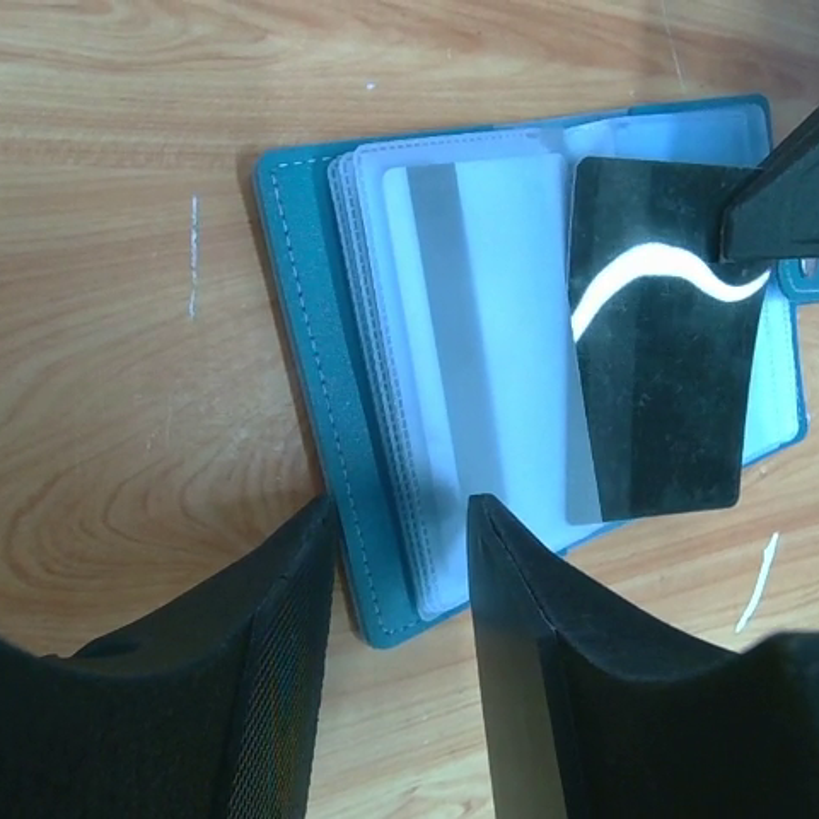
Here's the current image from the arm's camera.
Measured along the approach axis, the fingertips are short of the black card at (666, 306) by 2.1 inches.
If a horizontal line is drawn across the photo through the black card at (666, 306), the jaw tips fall below it.
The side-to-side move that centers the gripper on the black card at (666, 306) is 2.5 inches to the right.
